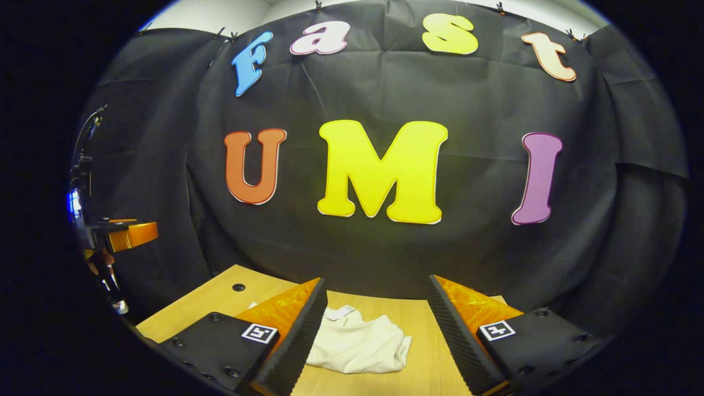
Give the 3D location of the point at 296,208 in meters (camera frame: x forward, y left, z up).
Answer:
(0.670, 0.185, -0.038)

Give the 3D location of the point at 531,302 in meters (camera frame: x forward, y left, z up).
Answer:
(0.501, -0.713, -0.513)

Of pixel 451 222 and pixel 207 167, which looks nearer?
pixel 451 222

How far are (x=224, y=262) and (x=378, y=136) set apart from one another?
3.116 ft

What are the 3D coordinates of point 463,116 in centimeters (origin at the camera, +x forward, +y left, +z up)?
(49.6, -31.8, 27.0)

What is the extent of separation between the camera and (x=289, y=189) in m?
0.669

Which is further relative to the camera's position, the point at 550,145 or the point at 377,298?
the point at 377,298

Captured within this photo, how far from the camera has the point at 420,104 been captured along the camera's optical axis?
527mm

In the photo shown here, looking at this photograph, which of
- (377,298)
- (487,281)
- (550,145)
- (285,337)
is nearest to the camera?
(285,337)

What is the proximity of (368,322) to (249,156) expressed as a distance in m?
0.759

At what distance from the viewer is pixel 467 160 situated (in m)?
0.512

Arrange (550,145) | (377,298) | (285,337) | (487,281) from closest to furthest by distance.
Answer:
(285,337) → (550,145) → (487,281) → (377,298)

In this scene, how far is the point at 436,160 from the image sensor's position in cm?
53.3

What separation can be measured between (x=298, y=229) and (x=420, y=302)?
1.713 ft

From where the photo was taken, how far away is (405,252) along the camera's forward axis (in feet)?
1.979

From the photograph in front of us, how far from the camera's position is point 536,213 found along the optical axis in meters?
0.460

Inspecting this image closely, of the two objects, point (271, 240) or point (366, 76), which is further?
point (271, 240)

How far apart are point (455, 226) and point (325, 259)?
0.438m

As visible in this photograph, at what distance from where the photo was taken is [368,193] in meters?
0.597

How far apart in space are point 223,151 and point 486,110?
984 millimetres

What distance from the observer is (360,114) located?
57.6 centimetres

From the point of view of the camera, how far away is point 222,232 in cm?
80.3

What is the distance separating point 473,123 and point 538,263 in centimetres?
60.8
